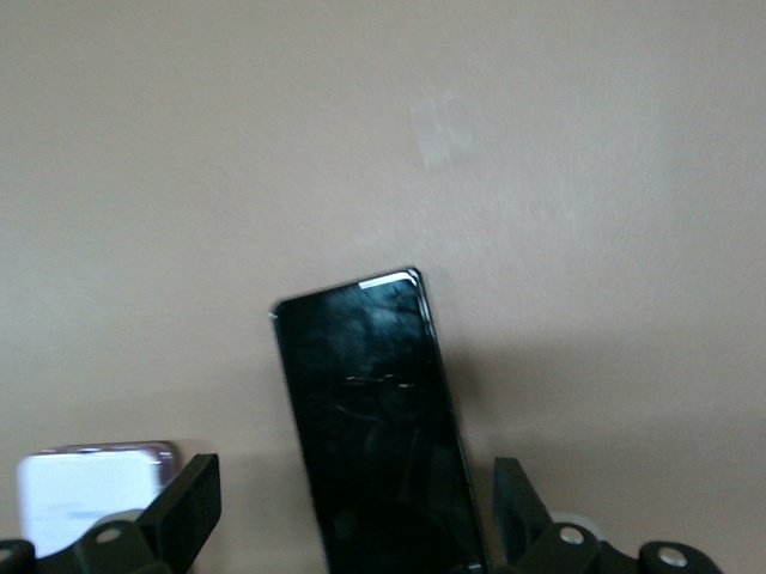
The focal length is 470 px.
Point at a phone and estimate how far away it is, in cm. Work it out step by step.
Pixel: (387, 469)
Opposite edges: (302, 453), (454, 419)
Span in pixels = √((454 − 302)² + (453 − 419)²) = 156 px
Actual span ≈ 6.9 cm
Distance from the camera = focal length × actual span / span in pixels = 470 × 6.9 / 156 = 20.8 cm
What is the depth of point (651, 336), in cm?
19.3
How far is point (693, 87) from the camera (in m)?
0.191
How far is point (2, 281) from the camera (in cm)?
23.9
